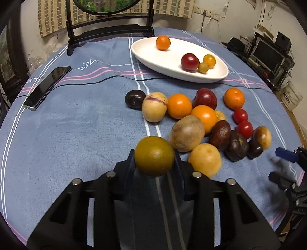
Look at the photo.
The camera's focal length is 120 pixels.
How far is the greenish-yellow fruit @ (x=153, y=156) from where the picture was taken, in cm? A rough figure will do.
It's 10cm away.

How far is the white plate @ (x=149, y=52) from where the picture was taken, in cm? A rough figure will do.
It's 29cm away.

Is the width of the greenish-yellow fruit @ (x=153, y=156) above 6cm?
no

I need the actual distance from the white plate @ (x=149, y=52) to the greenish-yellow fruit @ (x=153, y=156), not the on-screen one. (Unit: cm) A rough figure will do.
29cm or so.

